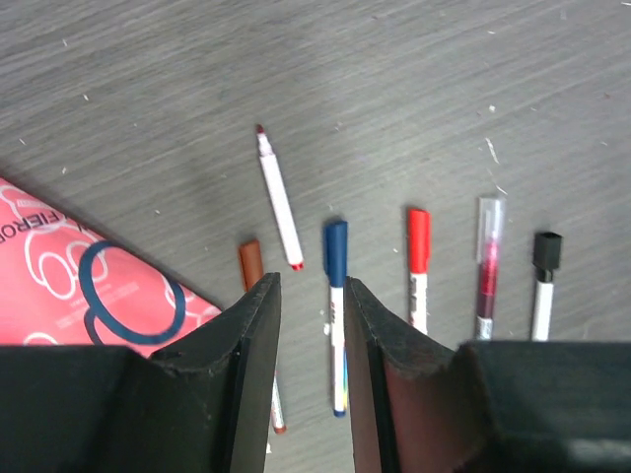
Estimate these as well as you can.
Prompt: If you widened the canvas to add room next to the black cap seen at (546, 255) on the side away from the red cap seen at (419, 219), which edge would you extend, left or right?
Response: right

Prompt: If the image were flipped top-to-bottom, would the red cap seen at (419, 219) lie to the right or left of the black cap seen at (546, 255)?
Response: left

